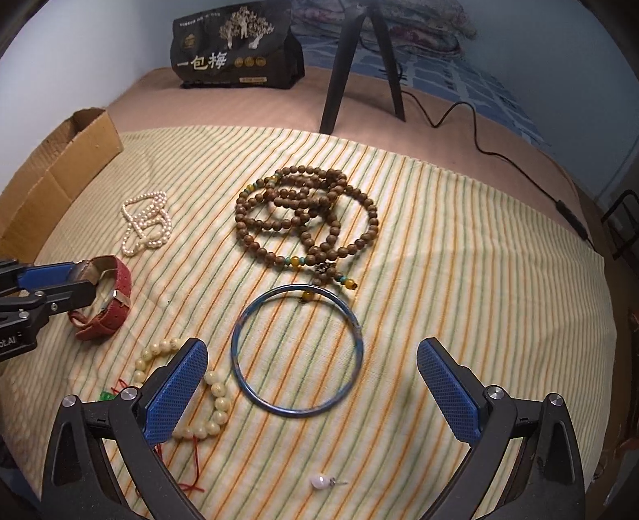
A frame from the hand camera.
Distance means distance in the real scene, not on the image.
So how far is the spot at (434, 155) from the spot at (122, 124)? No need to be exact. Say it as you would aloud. forty-five centimetres
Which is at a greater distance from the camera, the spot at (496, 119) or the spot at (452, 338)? the spot at (496, 119)
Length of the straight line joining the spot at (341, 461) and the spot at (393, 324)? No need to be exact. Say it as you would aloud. eight centimetres
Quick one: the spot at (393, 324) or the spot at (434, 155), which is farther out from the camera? the spot at (434, 155)
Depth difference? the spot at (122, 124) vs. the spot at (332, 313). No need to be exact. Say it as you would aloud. thirteen centimetres
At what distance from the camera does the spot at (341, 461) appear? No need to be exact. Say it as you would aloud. nine centimetres
